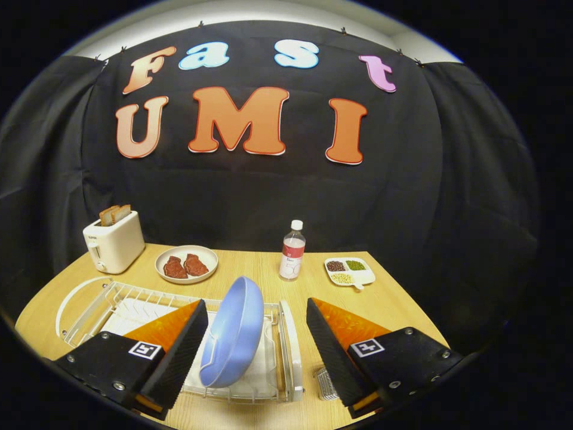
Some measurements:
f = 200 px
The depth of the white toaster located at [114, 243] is 37 centimetres.
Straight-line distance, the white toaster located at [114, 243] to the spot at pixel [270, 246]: 54 centimetres.
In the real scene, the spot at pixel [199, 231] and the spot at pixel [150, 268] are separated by 27 centimetres, point to point.
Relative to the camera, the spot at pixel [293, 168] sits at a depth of 65 centimetres.
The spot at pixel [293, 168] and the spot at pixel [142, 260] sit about 62 centimetres from each other.
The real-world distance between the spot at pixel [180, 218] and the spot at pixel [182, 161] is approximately 25 centimetres.
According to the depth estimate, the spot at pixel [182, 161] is 60 centimetres from the camera.
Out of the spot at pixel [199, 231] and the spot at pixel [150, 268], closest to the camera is the spot at pixel [150, 268].
